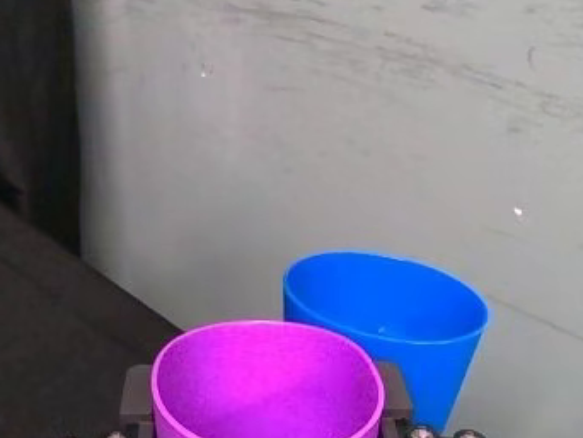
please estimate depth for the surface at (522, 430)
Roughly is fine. 0.66 meters
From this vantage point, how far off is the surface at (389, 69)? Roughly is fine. 0.62 meters
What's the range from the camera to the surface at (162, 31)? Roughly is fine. 0.83 meters
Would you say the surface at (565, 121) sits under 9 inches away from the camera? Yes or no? no
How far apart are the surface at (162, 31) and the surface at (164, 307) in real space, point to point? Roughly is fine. 0.44 meters
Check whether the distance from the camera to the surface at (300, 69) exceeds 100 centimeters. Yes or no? no
